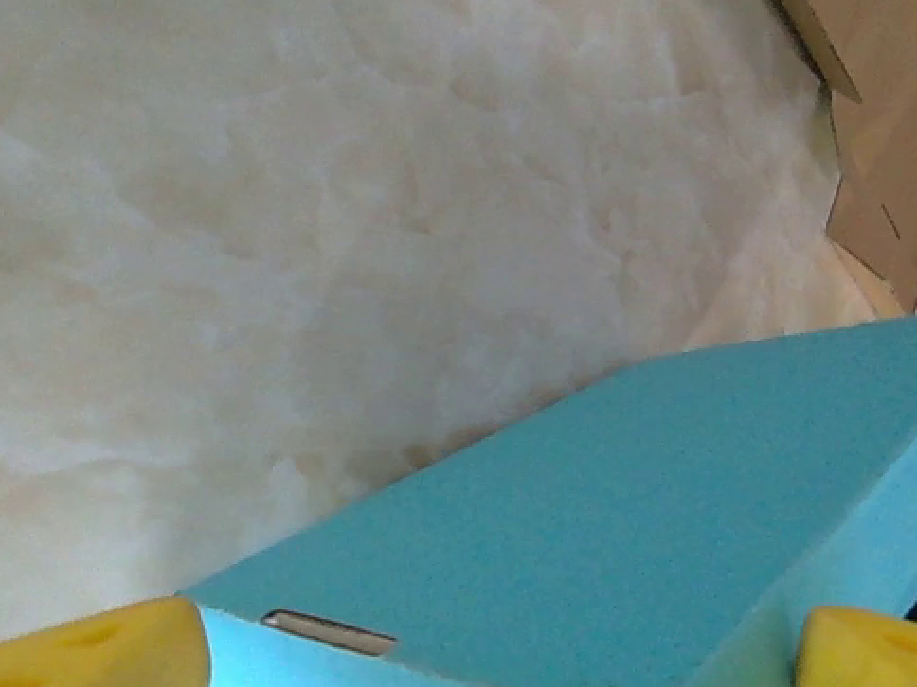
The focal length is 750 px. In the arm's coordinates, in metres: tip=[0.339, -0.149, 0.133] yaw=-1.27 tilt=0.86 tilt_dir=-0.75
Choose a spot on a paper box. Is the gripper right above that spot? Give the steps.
Paper box: pixel (552, 627)
Spot straight below the gripper: (501, 641)
Offset right in the picture ≈ 0.009 m
Offset up in the picture ≈ -0.001 m
Picture right, in the arm's axes = (cos(yaw), sin(yaw)) = (cos(-1.27), sin(-1.27)) = (0.296, -0.955)
Picture up, in the arm's axes = (-sin(yaw), cos(yaw)) = (0.955, 0.296)
Move = offset right × picture right + offset up × picture up = 0.009 × (0.296, -0.955) + (-0.001) × (0.955, 0.296) = (0.002, -0.009) m
New position = tip + move = (0.339, -0.149) + (0.002, -0.009) = (0.341, -0.158) m
Length of the move = √(0.002² + (-0.009)²) = 0.009 m
Lined up (within 0.02 m)? 0.009 < 0.02, so yes
